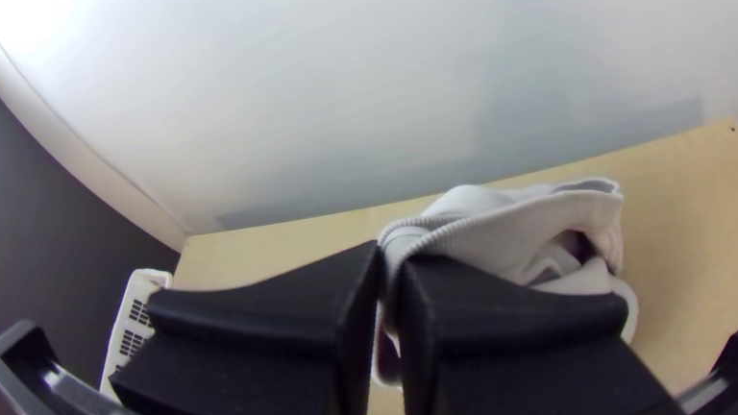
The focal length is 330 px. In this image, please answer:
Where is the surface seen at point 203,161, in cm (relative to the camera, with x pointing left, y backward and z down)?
(41.5, -74.5, -10.1)

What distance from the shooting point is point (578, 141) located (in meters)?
0.48

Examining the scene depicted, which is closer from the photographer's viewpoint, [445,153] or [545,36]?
[545,36]

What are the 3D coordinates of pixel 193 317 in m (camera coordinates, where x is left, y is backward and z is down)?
(0.024, -0.040, 0.016)

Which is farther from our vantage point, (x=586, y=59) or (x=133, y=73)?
(x=133, y=73)

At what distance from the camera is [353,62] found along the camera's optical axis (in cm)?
44.4

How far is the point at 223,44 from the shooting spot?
43.9cm

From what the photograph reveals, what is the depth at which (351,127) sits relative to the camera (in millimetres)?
558

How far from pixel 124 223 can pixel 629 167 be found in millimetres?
1967

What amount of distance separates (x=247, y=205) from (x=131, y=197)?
2.296ft

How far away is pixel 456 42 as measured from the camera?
0.39m

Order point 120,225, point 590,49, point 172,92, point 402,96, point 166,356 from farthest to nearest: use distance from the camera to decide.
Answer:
point 120,225 → point 172,92 → point 402,96 → point 590,49 → point 166,356

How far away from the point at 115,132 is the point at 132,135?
0.08m

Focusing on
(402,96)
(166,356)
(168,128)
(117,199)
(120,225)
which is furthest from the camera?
(120,225)

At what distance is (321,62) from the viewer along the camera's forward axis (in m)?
0.45

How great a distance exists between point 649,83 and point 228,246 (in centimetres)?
87.3

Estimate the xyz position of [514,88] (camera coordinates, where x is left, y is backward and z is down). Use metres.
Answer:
(-0.213, -0.427, -0.170)

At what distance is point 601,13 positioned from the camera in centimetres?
29.0

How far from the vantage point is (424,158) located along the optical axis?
594 millimetres

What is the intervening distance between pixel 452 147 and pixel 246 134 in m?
0.40

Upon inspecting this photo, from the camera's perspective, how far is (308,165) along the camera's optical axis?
67.6 cm

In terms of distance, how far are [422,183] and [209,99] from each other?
0.45 meters

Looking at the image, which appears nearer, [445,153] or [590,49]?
[590,49]
